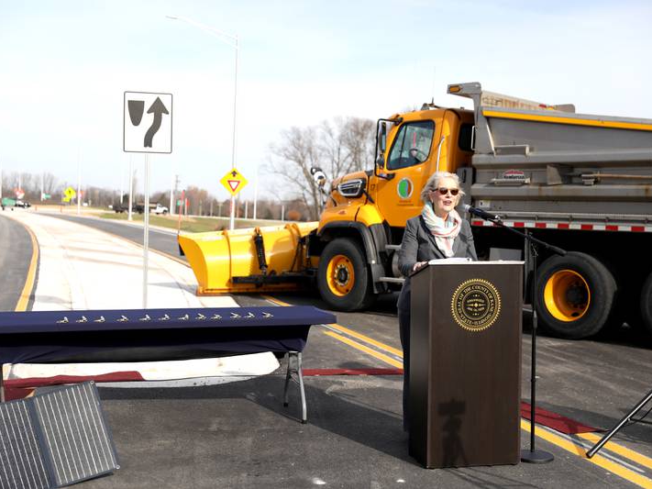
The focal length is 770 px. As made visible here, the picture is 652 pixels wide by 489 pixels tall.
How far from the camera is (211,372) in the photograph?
24.9 feet

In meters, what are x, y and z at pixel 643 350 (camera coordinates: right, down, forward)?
(3.91, 1.31, 9.57)

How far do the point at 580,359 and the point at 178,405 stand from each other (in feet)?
15.9

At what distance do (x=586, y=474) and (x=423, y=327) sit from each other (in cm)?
138

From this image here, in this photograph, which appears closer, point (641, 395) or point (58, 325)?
point (58, 325)

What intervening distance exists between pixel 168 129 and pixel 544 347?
5.34m

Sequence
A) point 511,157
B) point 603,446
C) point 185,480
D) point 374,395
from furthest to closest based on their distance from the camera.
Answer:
1. point 511,157
2. point 374,395
3. point 603,446
4. point 185,480

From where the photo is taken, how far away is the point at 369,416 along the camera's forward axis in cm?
605

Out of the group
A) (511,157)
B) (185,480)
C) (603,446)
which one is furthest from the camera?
(511,157)

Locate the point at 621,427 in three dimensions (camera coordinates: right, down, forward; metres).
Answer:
(2.00, 1.24, 5.27)

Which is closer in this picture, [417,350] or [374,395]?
[417,350]

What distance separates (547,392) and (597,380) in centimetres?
89

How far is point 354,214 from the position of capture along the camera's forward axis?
12396 mm

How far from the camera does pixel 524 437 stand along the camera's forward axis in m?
5.65

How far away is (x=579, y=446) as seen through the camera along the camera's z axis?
5.46 m

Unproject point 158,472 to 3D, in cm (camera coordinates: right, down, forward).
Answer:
(-102, 139, 469)

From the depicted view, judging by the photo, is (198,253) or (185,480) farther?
(198,253)

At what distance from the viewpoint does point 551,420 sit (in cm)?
613

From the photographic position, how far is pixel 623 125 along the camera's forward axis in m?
9.47

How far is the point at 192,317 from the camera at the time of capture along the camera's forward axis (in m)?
5.81

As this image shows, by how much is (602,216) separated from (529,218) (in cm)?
102

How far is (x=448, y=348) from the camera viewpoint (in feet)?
15.5

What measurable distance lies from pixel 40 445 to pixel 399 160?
8.55 m
